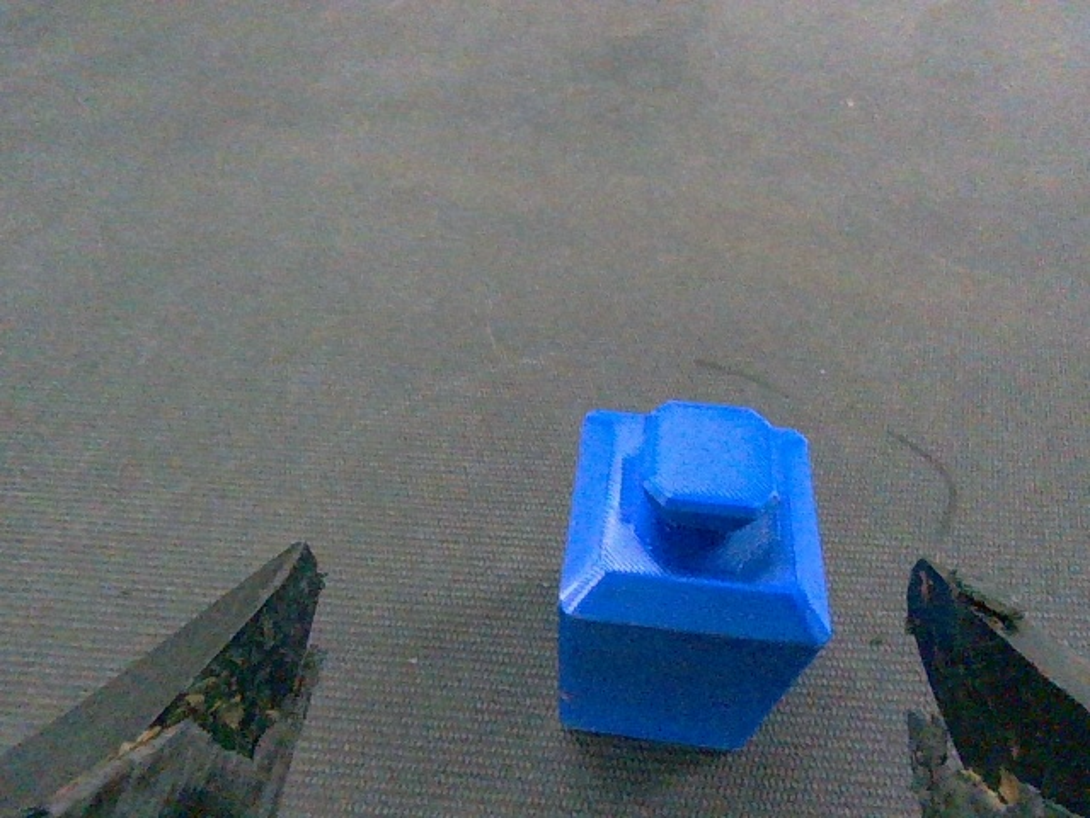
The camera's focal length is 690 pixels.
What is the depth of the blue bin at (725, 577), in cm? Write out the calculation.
Real size ≈ 4.2 cm
Opposite edges: (566, 558), (825, 590)
Size in pixels = √((825 − 566)² + (590 − 558)²) = 261 px
Distance = focal length × real size ÷ size in pixels = 690 × 4.2 ÷ 261 = 11.1 cm
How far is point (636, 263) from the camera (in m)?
0.31
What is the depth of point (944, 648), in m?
0.09
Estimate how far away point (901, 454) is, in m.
0.24
